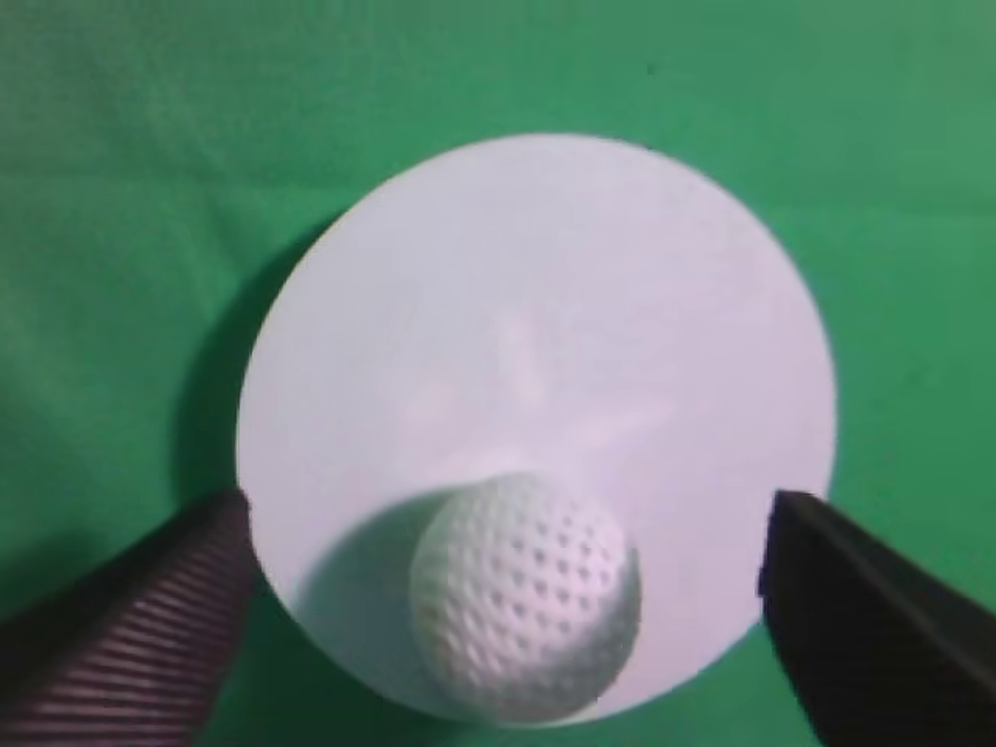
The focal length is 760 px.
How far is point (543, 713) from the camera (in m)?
0.12
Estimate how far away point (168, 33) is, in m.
0.17
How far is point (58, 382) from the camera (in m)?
0.17
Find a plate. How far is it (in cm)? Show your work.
Pixel: (537, 312)
Endpoints: (241, 403), (833, 450)
Apparent size = sqrt((833 - 241)^2 + (450 - 403)^2) = 594 px
Actual size ≈ 12.1 cm
Depth = focal length * actual size / apparent size = 760 * 12.1 / 594 = 15.5 cm
